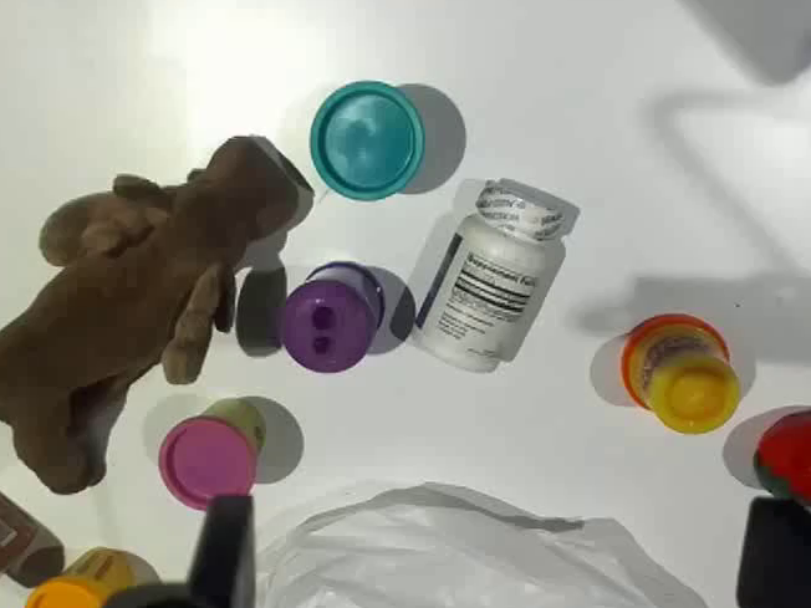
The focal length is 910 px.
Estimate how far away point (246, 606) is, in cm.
13.4
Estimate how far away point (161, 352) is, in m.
0.472
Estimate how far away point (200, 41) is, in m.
0.449
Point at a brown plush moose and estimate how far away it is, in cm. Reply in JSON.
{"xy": [146, 243], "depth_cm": 43.0}
